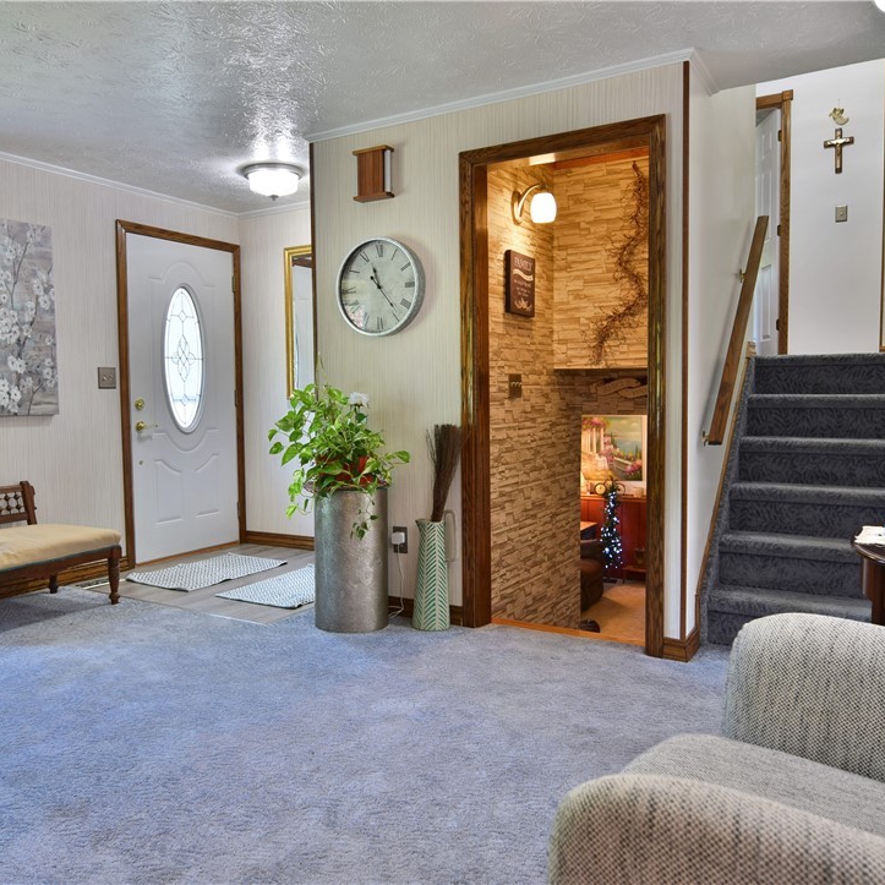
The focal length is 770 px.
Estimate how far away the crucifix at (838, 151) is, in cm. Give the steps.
Endpoints: (850, 135), (834, 173)
Physical size ~ 31.0 cm
Apparent size = sqrt((850 - 834)**2 + (173 - 135)**2) = 41 px
Depth = focal length * physical size / apparent size = 770 * 31.0 / 41 = 582.2 cm
